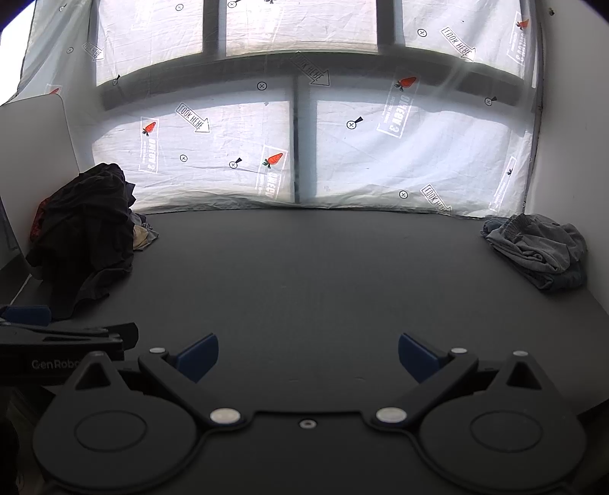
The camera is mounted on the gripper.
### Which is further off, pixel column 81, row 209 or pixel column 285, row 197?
pixel column 285, row 197

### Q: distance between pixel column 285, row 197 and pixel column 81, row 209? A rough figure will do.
roughly 25 inches

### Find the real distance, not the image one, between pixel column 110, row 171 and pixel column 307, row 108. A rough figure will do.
roughly 26 inches

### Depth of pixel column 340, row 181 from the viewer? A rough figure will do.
roughly 35 inches

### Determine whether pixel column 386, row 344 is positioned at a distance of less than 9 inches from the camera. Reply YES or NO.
NO

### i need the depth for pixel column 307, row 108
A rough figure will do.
roughly 30 inches

